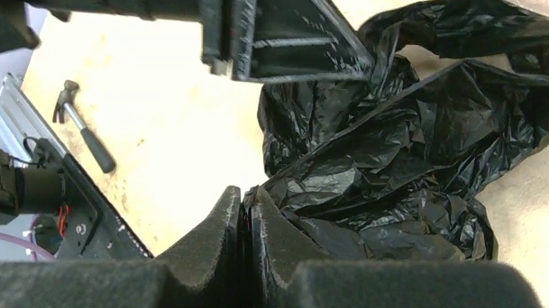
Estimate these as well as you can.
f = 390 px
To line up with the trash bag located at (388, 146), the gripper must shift right.
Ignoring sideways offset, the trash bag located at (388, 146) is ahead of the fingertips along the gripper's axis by 6.6 cm.
